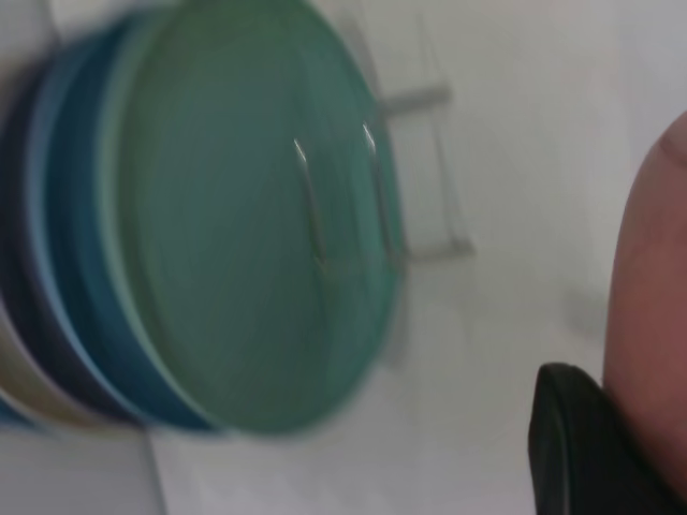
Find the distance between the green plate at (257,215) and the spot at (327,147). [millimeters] Looks like 63 mm.
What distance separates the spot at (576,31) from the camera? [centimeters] Depth: 33.4 cm.
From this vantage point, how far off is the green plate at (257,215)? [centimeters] Roughly 32.0 cm from the viewpoint.
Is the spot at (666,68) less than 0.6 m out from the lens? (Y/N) Y
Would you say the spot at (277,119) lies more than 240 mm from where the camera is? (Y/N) Y
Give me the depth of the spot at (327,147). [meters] That's 0.356 m.
